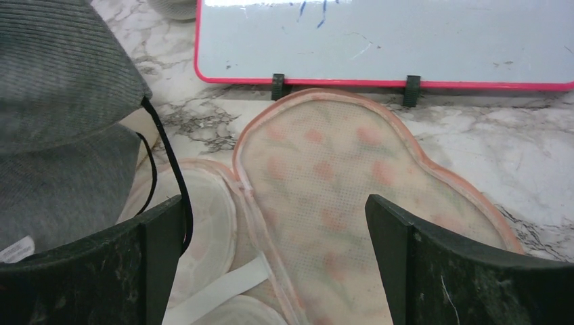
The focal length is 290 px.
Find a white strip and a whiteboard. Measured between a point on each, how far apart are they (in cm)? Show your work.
White strip: pixel (244, 277), depth: about 29.2 cm
Whiteboard: pixel (493, 44), depth: about 27.3 cm
Gap in the image plane: about 32.7 cm
Depth gap = 29.2 - 27.3 = 1.9 cm
Straight-line distance = sqrt(gap in the image plane^2 + depth gap^2) = sqrt(32.7^2 + 1.9^2) = 32.8 cm
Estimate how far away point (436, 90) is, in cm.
32.2
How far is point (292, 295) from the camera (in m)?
0.273
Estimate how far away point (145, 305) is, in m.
0.103
